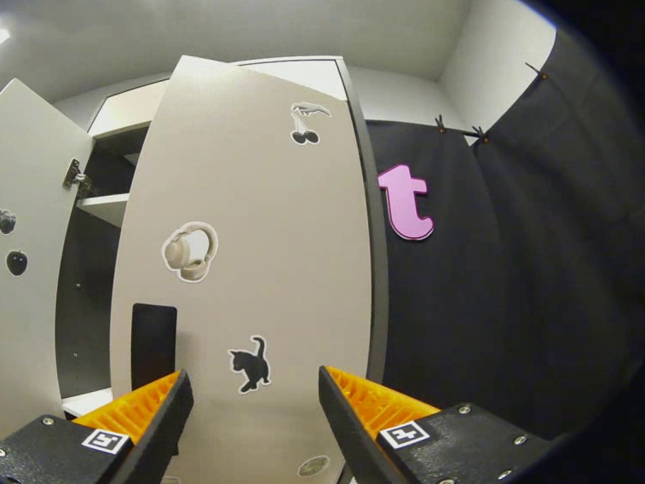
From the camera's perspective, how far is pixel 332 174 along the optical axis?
0.32m

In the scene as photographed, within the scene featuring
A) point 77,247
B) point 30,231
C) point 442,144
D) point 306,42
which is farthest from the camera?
point 306,42

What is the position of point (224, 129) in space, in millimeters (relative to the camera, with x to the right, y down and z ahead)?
(-106, -150, 276)

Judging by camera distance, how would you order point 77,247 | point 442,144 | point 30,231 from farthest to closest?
point 442,144
point 77,247
point 30,231

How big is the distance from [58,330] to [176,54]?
1936 millimetres

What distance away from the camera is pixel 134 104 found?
1.264ft

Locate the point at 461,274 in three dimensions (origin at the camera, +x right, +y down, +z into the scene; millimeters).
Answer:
(425, 106, 740)

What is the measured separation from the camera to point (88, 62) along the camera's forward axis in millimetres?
952

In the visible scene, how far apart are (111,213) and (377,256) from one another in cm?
47.3

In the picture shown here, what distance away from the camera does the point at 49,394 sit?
20.8cm

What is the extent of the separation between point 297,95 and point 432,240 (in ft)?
2.01

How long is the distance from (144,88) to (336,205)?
51.1 centimetres

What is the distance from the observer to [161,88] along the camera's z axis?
40.0 cm

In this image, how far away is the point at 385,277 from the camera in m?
0.29

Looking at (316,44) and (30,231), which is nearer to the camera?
(30,231)

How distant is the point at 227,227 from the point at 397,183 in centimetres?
69.2

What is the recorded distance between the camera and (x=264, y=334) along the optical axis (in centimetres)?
24.8

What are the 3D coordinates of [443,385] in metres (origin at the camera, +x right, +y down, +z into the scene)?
(0.391, 0.457, 0.640)

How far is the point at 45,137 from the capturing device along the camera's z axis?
23.5cm

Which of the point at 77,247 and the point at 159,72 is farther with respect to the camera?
the point at 159,72

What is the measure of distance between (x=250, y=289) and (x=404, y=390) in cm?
66.5

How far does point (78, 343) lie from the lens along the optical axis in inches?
12.92

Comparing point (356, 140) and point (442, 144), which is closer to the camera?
point (356, 140)
